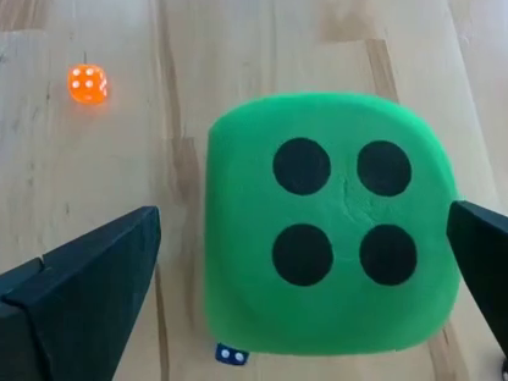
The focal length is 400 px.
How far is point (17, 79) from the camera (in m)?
0.193
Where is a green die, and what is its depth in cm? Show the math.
Location: (333, 276)
Edge pixels: (332, 94), (332, 353)
Apparent size = 353 - 94 = 259 px
Physical size ≈ 7.6 cm
Depth = focal length × physical size / apparent size = 400 × 7.6 / 259 = 11.7 cm
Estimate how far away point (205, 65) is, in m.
0.206
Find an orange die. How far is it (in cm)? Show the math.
Location: (87, 81)
Edge pixels: (87, 65), (87, 103)
Apparent size = 103 - 65 = 38 px
Physical size ≈ 1.8 cm
Depth = focal length × physical size / apparent size = 400 × 1.8 / 38 = 18.9 cm
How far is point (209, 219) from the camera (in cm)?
11.5
